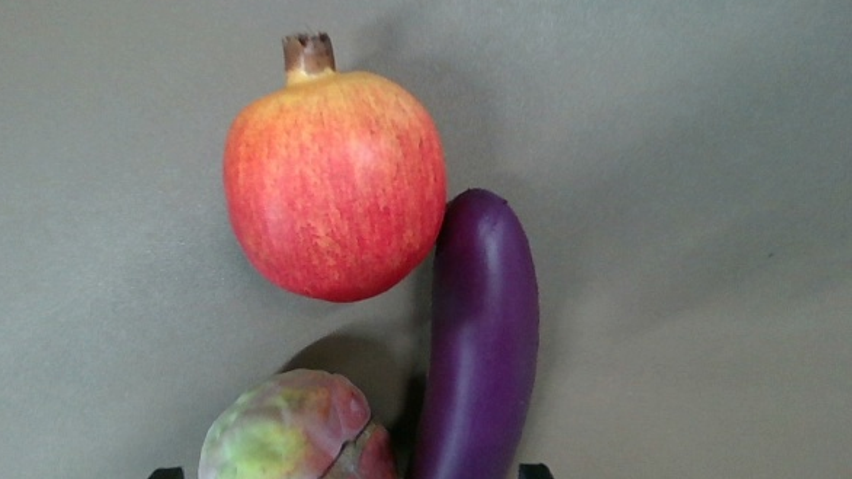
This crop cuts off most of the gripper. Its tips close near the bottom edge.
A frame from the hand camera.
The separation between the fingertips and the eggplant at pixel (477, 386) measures 5.7 centimeters.
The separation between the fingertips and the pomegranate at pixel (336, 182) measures 8.5 centimeters.
